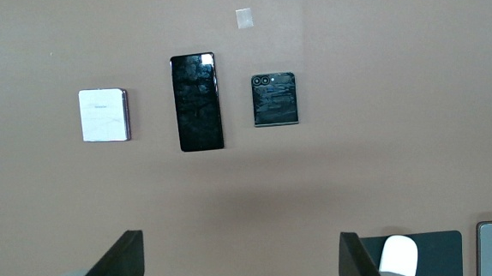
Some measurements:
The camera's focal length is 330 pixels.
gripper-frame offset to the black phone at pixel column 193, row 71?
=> Left: 0.102m; up: 0.098m; forward: 0.376m
